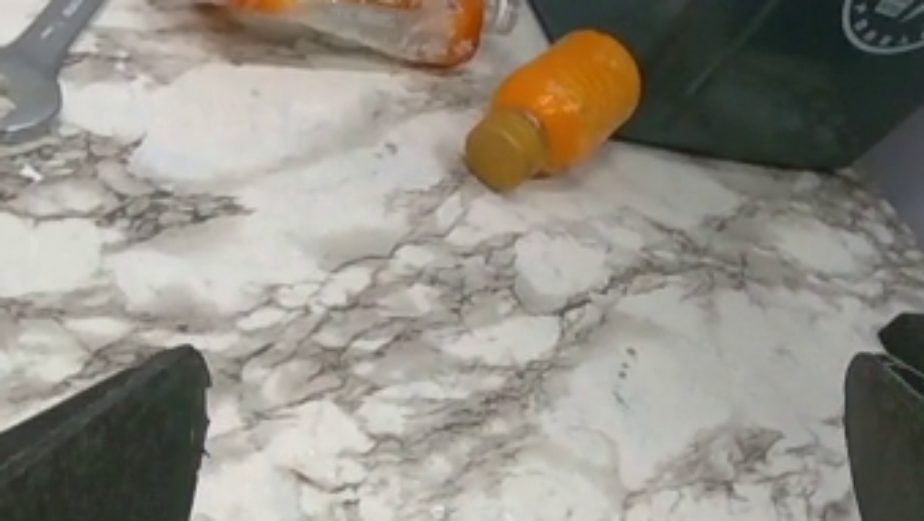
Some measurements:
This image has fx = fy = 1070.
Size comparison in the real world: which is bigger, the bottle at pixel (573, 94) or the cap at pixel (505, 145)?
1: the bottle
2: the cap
1
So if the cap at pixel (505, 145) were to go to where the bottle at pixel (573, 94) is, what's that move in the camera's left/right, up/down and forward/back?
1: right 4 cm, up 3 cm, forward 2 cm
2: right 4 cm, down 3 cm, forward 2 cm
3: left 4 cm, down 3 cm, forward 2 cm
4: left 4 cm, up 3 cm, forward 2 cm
1
